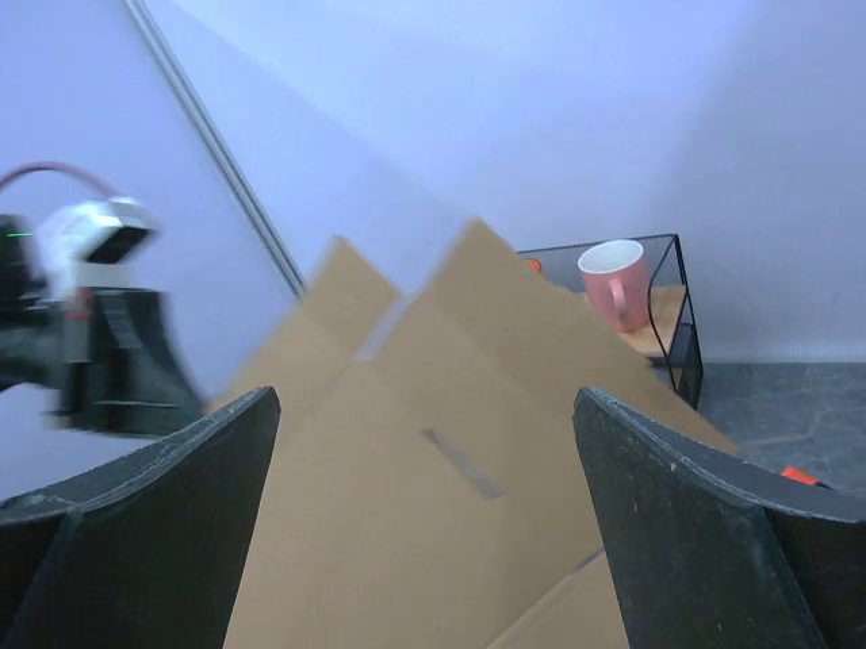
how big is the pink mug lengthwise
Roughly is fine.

12 centimeters

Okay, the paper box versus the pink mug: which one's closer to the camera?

the paper box

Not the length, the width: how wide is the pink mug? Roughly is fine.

7 centimeters

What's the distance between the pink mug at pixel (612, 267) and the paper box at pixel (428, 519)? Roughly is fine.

46 centimeters

